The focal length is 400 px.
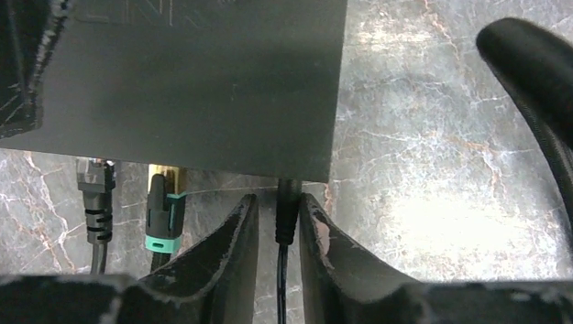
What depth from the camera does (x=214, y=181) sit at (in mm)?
156

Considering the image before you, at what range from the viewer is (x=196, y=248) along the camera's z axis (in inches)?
3.66

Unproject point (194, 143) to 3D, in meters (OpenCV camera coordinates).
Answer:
(-0.029, -0.006, 0.127)

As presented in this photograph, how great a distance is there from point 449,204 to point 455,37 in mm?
60

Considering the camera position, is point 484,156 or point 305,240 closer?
point 305,240

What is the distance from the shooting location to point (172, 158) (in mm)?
129

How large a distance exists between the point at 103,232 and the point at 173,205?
3.3 centimetres

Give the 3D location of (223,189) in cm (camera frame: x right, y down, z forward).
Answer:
(-2.5, 1.1, 15.6)

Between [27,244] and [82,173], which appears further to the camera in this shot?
[27,244]

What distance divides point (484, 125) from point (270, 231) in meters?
0.088

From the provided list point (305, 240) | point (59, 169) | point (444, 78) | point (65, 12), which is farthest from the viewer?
point (59, 169)

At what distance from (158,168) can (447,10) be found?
113 millimetres

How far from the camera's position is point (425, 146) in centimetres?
14.3

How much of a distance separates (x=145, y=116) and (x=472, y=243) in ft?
0.412

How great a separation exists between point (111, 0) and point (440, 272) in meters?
0.150

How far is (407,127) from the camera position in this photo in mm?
143

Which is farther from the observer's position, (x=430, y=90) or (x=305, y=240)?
(x=430, y=90)

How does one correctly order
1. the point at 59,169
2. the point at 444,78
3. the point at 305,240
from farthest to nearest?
the point at 59,169
the point at 444,78
the point at 305,240

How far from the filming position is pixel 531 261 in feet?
0.486

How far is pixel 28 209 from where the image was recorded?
0.553 ft

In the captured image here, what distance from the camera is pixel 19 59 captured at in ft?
0.236

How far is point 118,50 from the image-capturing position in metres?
0.123

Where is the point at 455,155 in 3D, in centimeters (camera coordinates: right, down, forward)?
(6.1, -0.3, 14.3)
